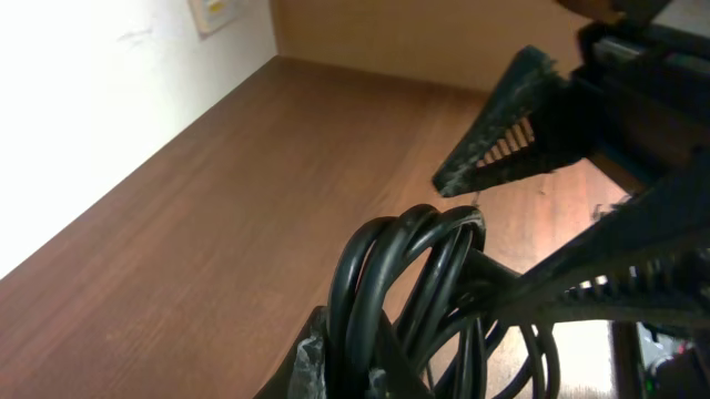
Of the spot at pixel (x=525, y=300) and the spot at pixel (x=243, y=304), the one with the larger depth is the spot at pixel (x=243, y=304).
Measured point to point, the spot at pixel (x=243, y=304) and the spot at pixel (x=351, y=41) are 63.2 centimeters apart.
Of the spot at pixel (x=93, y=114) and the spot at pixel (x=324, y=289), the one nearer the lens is the spot at pixel (x=324, y=289).
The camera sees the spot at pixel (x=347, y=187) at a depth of 57.2 centimeters.
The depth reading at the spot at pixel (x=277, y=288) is 44.9 centimeters.
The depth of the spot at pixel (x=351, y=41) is 81.8 centimeters.
